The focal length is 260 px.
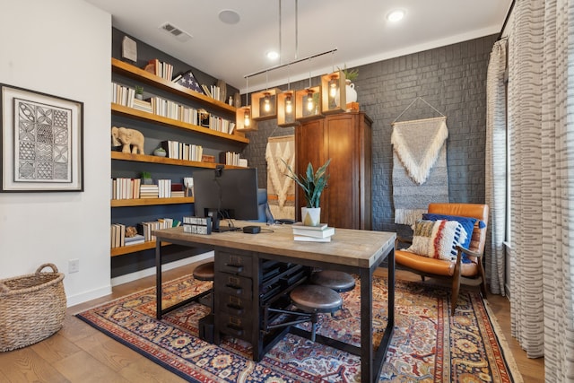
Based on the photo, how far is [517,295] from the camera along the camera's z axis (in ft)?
6.00

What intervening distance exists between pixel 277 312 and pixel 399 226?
239 cm

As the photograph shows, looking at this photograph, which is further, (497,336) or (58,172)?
(58,172)

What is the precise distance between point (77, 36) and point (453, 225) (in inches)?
163

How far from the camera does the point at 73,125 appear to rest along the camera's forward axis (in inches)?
98.7

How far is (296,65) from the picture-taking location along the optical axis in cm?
403

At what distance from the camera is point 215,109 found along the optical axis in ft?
14.6

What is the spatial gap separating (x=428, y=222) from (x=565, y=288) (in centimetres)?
177

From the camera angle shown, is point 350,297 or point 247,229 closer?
point 247,229

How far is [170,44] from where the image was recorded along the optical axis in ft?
11.3

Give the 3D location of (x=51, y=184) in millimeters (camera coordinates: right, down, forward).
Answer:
(-2134, -65, 2365)

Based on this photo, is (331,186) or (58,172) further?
(331,186)

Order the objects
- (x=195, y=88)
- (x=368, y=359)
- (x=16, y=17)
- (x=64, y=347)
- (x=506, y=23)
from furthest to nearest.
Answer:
(x=195, y=88), (x=506, y=23), (x=16, y=17), (x=64, y=347), (x=368, y=359)

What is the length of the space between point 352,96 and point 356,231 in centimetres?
203

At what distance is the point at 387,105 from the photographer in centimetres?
369

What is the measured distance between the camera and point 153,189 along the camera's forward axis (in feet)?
10.7

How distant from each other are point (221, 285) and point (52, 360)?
116cm

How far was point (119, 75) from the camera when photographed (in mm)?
3145

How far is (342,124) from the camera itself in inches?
135

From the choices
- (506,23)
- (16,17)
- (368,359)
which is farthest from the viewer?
(506,23)

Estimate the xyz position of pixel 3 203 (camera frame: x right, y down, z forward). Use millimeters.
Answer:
(-2316, 95, 2129)

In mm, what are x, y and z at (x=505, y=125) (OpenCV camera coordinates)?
(2266, -689, 2707)

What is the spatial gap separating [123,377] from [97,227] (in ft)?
5.58
